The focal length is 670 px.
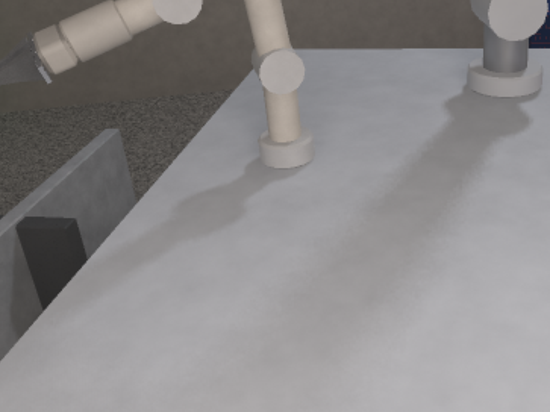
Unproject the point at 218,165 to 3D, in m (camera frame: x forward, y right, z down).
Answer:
(0.944, -0.076, -0.058)

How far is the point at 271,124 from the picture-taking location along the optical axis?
0.899m

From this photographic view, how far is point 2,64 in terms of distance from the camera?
818 mm

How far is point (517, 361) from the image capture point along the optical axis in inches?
22.17

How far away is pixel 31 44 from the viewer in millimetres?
824

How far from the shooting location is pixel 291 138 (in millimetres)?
903

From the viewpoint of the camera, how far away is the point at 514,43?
1.011 metres

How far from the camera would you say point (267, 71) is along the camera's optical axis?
0.841 metres

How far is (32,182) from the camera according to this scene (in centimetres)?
279.1

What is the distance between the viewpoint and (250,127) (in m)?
1.044

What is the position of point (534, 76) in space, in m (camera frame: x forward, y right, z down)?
(1.021, 0.414, -0.207)
